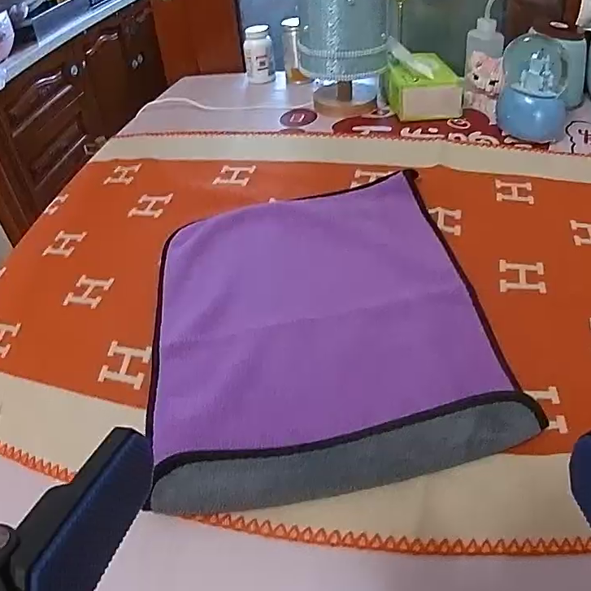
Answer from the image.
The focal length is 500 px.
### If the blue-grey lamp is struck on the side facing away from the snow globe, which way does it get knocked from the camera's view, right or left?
right

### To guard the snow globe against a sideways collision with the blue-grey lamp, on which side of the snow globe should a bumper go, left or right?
left

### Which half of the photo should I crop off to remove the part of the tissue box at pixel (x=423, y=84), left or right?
right

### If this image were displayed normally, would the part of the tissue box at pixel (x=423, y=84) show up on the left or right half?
right

